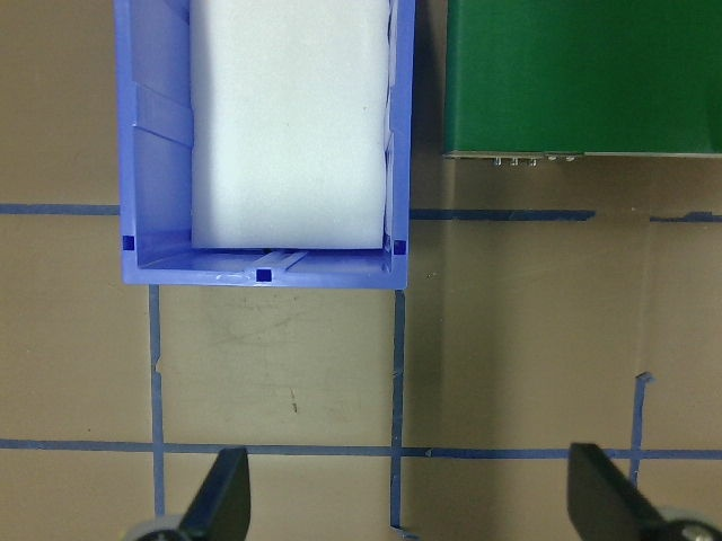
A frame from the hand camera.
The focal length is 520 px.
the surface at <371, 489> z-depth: 0.532 meters
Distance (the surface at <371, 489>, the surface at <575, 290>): 0.285 meters
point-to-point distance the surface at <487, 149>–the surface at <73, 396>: 0.466 meters
